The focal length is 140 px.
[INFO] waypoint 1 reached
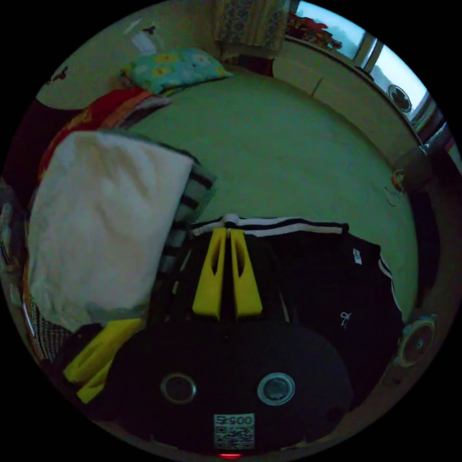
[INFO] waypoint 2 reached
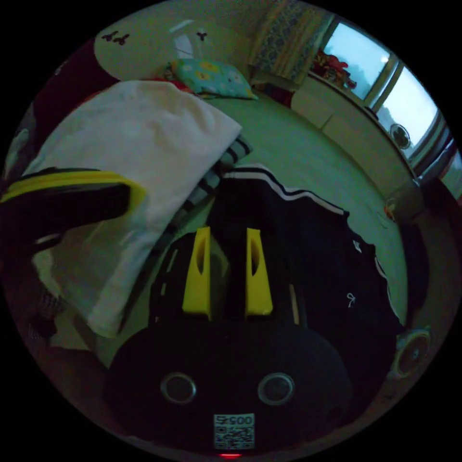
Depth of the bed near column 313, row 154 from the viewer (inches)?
About 20.9 inches
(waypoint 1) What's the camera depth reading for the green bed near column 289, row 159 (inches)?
About 13.6 inches
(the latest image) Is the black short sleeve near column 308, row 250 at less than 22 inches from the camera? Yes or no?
Yes
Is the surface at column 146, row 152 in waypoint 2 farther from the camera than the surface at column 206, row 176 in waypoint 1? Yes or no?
No
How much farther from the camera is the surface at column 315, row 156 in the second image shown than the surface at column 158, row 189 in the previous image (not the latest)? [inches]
14.3 inches
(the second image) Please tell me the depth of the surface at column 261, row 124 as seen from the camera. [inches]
About 20.5 inches
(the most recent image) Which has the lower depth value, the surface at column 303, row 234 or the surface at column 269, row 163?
The surface at column 303, row 234
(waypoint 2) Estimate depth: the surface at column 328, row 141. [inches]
About 33.2 inches
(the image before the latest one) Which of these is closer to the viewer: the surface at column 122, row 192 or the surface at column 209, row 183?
The surface at column 122, row 192
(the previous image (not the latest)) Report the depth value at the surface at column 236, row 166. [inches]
About 12.3 inches
